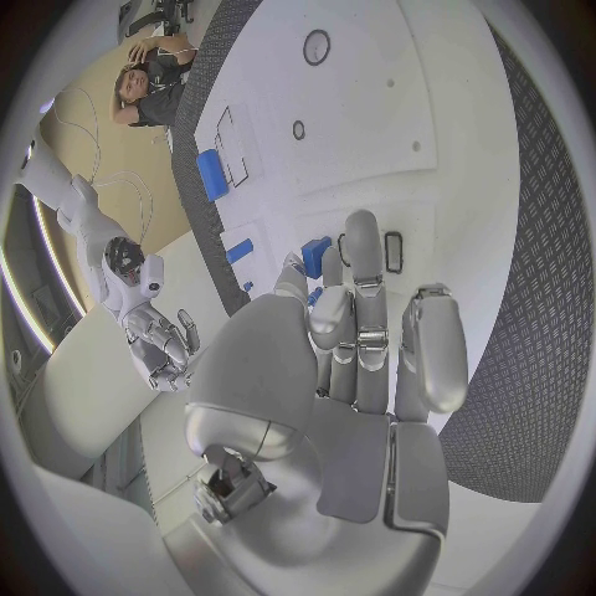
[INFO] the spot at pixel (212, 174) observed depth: 188mm.
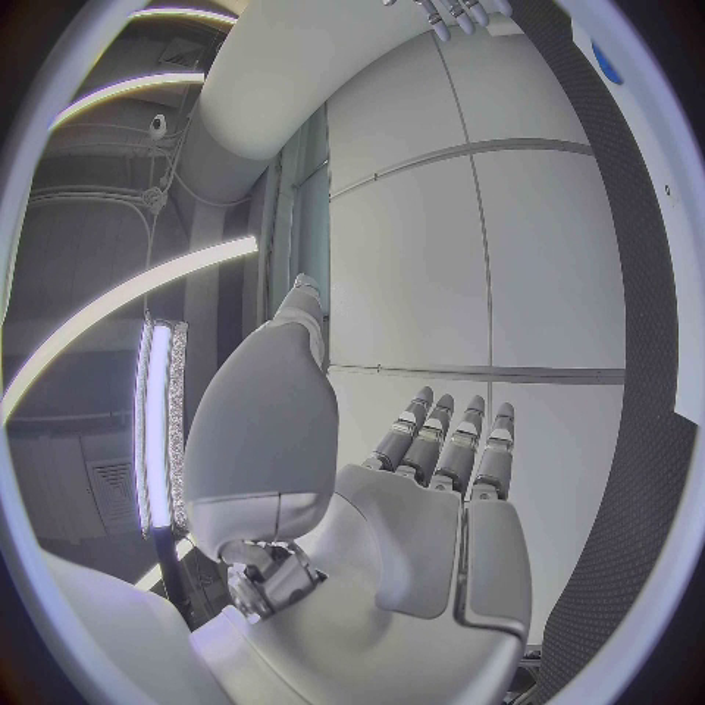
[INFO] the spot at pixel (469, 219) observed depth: 655mm.
